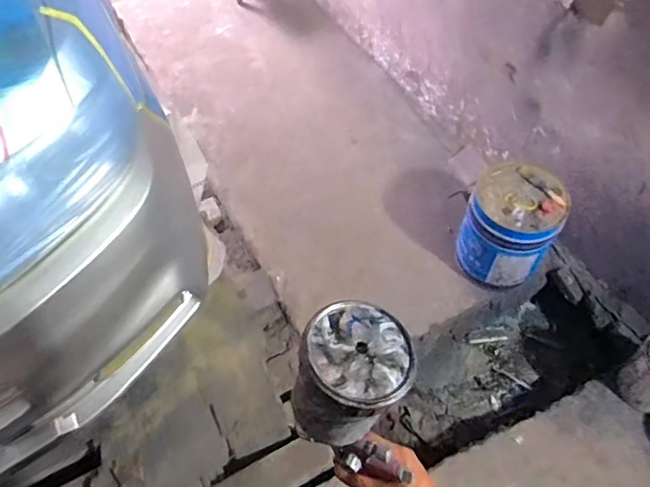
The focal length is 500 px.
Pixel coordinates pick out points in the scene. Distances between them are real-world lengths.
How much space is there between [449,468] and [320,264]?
79.1 cm

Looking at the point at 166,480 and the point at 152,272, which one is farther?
the point at 166,480

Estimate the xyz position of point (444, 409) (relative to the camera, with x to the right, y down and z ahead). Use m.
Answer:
(0.417, 0.579, 1.766)

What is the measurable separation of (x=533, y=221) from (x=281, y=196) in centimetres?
96.4

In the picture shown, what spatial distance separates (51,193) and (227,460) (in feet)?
3.14

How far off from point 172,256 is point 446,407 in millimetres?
1146

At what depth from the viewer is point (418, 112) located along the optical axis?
93.55 inches

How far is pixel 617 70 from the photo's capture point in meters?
1.36

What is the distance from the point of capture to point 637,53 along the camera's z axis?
4.229ft

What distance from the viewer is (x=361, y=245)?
74.36 inches

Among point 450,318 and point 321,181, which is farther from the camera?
point 321,181

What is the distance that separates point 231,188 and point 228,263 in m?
0.39

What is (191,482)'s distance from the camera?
1423 millimetres

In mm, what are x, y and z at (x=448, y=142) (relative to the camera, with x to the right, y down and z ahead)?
(536, -439, 2202)

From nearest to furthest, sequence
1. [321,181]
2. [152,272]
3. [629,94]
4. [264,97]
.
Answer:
[152,272] < [629,94] < [321,181] < [264,97]

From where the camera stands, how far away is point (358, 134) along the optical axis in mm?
2217

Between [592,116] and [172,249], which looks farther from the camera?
[592,116]

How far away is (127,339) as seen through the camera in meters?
1.08

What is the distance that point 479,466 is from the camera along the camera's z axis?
1407mm

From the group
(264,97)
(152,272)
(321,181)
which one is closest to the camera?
(152,272)

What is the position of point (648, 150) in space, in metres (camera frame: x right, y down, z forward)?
(0.893, -0.258, 1.409)

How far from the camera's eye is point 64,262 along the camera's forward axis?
2.909 feet

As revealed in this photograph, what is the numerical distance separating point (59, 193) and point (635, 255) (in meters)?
1.64
